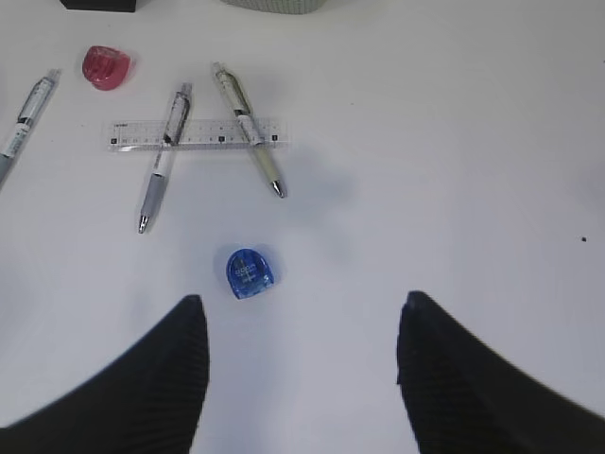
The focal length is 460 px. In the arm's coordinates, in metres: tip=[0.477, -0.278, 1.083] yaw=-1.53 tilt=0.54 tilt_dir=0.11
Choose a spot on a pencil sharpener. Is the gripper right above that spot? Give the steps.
Pencil sharpener: pixel (249, 271)
Where the gripper would land: (308, 272)
Offset right in the image ≈ -0.050 m
Offset up in the image ≈ 0.002 m
Image right, in the arm's axes = (cos(yaw), sin(yaw)) = (cos(-1.53), sin(-1.53)) = (0.041, -0.999)
Image up, in the arm's axes = (-sin(yaw), cos(yaw)) = (0.999, 0.041)
Move = offset right × image right + offset up × image up = -0.050 × (0.041, -0.999) + 0.002 × (0.999, 0.041) = (0.000, 0.050) m
New position = tip + move = (0.477, -0.278) + (0.000, 0.050) = (0.477, -0.228) m
Length of the move = √(0.000² + 0.050²) = 0.050 m
Lined up (within 0.02 m)? 0.050 ≥ 0.02, so no
